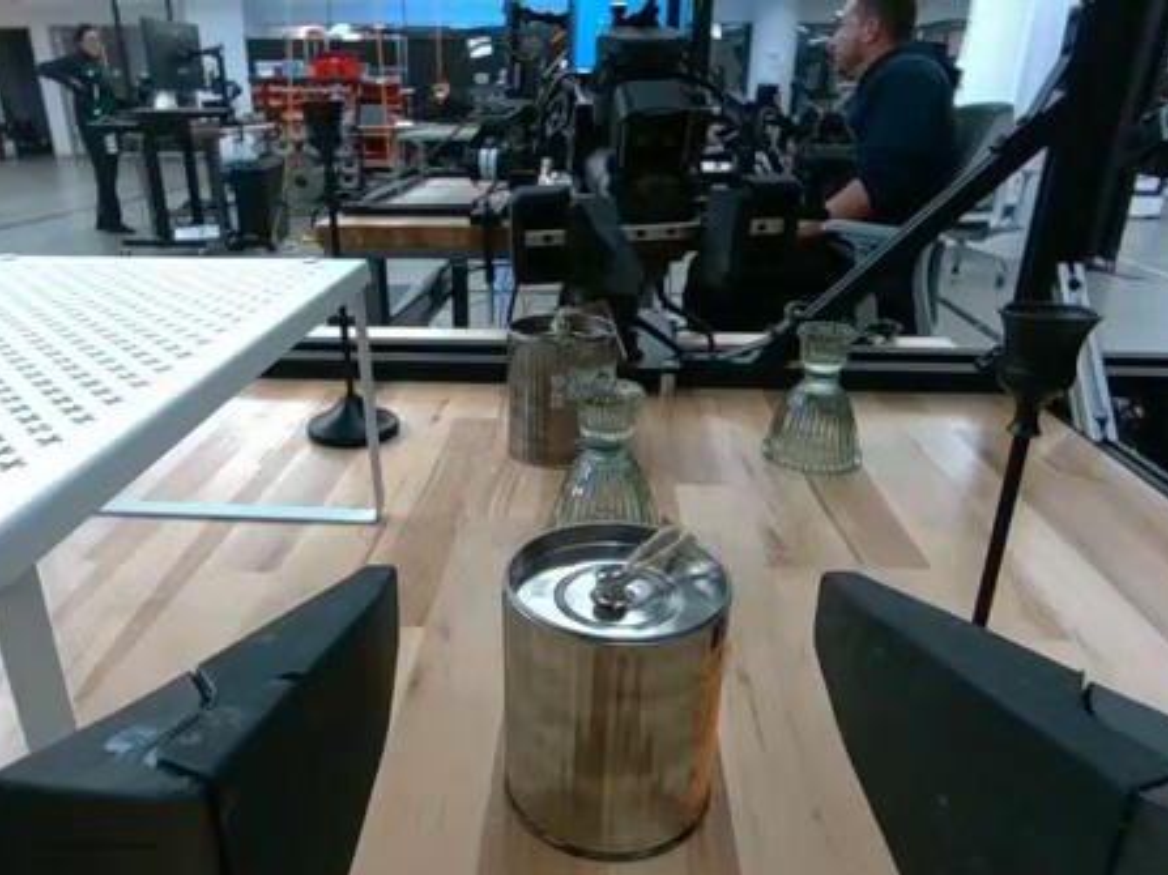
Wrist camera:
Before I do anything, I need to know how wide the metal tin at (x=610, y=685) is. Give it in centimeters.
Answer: 7.2 cm
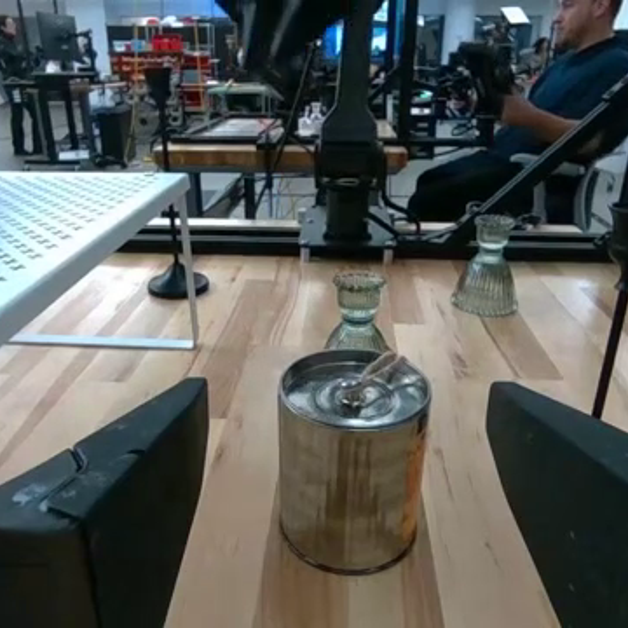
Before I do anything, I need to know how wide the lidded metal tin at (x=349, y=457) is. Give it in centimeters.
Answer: 6.9 cm
